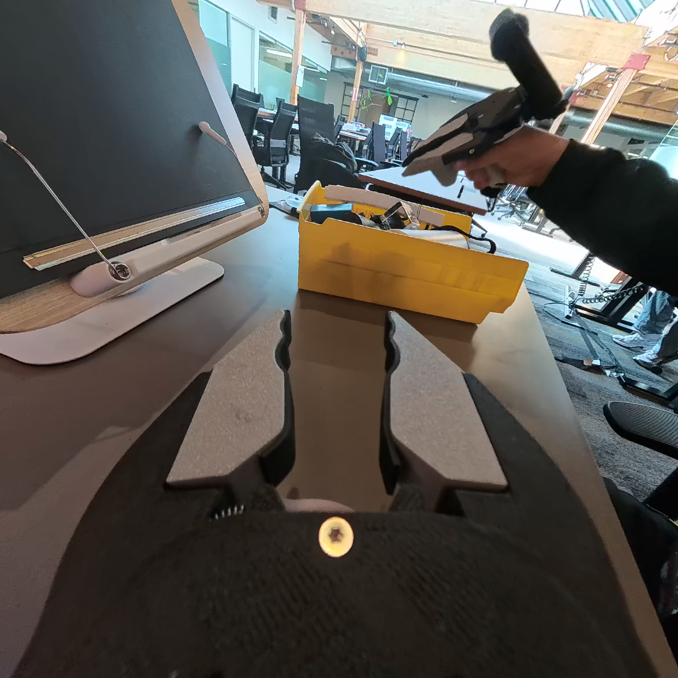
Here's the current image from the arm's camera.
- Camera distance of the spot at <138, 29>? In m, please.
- Roughly 0.230 metres from the viewpoint.
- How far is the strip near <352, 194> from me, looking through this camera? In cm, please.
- Looks like 45.3 centimetres.
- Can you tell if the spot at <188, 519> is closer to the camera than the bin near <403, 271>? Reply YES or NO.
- YES.
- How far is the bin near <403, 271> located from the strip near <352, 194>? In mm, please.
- That's roughly 187 millimetres.
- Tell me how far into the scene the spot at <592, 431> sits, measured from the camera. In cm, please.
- That's 140.4 centimetres.
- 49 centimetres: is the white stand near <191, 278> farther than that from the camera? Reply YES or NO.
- NO.
